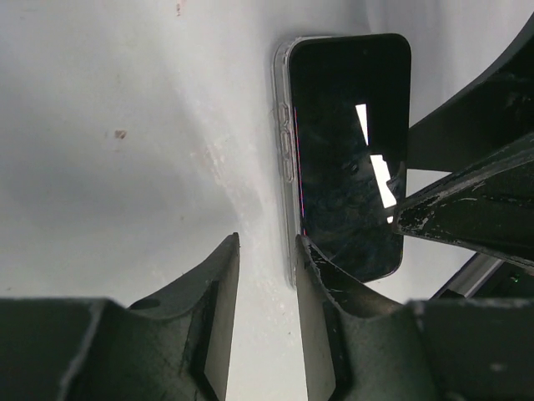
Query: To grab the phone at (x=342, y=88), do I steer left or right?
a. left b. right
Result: b
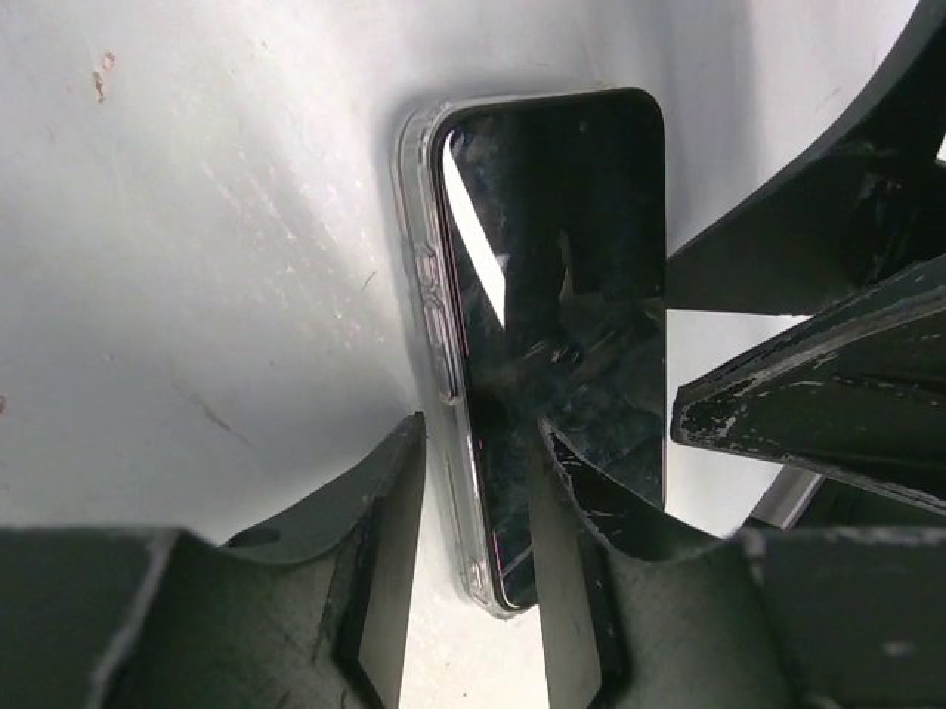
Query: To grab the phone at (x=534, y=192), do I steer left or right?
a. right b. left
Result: a
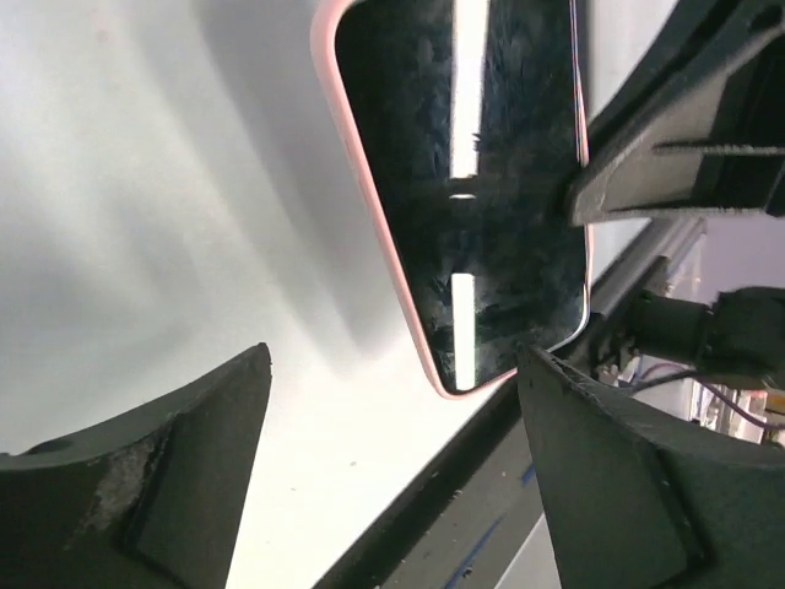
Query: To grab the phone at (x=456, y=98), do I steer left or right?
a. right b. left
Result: a
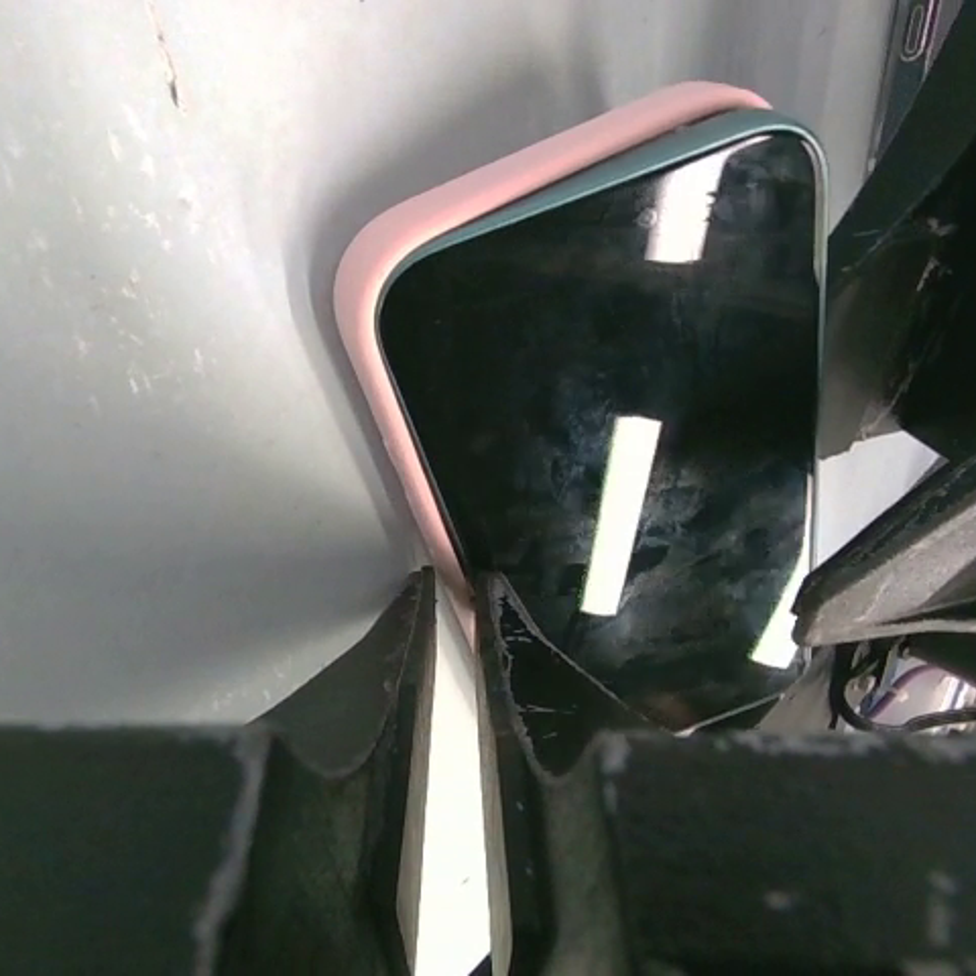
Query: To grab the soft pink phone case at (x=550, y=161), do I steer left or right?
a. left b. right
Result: b
